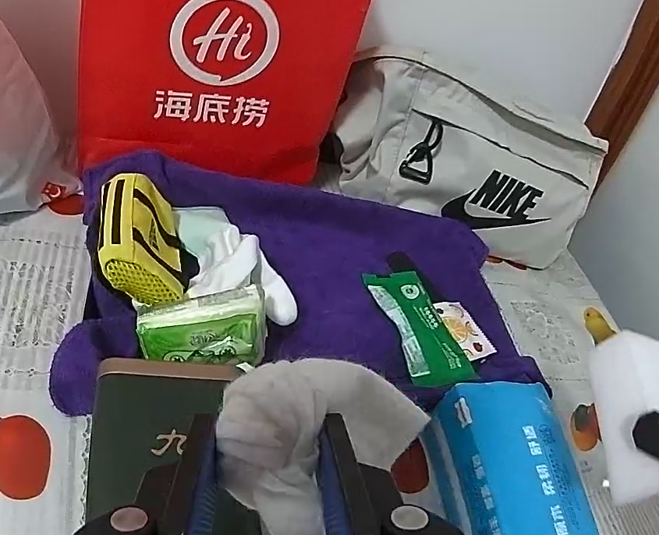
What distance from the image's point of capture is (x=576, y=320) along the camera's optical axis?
519mm

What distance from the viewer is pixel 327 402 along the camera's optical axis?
4.73 inches

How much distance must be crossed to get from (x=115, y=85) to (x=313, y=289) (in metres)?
0.235

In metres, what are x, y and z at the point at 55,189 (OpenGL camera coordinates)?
(-0.237, 0.074, -0.368)

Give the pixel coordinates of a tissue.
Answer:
(305, 428)

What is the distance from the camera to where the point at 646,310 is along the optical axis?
63.2 cm

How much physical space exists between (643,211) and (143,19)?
0.721 m

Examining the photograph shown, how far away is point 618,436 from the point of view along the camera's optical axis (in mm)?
186

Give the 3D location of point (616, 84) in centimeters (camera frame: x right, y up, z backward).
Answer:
(46.3, 29.4, -62.4)

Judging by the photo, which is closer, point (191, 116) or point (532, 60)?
point (191, 116)

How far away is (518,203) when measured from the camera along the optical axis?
0.490m

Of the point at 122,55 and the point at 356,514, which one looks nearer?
the point at 356,514

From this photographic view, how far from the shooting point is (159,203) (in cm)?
33.4

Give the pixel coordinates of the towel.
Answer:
[352,263]

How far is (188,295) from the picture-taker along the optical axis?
0.958 feet

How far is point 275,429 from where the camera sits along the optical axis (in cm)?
11.1

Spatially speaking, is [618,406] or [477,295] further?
[477,295]

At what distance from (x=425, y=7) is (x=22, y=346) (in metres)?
0.525

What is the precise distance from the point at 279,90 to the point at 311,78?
30 mm
